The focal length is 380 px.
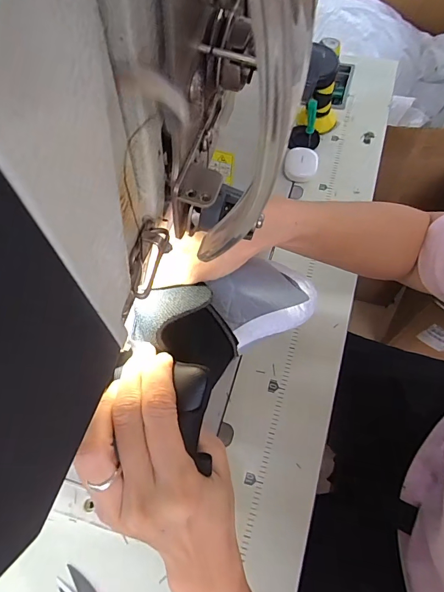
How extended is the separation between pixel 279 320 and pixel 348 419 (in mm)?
344

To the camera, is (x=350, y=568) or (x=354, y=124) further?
(x=354, y=124)

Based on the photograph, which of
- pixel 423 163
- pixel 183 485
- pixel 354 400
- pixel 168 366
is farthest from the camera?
pixel 423 163

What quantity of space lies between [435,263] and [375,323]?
71.2 cm

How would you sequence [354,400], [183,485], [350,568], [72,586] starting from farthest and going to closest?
1. [354,400]
2. [350,568]
3. [72,586]
4. [183,485]

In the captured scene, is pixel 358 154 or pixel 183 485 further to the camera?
pixel 358 154

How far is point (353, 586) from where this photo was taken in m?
0.468

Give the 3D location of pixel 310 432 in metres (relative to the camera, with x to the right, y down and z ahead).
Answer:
(0.097, 0.149, 0.414)

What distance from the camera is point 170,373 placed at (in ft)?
0.715

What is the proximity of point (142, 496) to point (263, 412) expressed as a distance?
0.806 feet

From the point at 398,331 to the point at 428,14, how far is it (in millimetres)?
881

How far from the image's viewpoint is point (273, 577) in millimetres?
356

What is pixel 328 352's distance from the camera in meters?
0.444

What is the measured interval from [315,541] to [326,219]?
434 millimetres

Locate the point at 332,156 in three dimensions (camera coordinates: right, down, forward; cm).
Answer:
(16.5, -21.0, 57.0)

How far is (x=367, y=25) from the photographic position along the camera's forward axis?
2.859ft

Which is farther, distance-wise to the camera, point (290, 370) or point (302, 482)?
point (290, 370)

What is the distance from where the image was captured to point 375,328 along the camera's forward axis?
1.025m

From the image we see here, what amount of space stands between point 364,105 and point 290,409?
491 mm

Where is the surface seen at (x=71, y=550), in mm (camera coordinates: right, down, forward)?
(-148, 250, 373)

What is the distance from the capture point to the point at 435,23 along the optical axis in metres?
1.062

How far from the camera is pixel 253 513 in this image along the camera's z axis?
1.242ft

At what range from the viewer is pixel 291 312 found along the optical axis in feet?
0.954
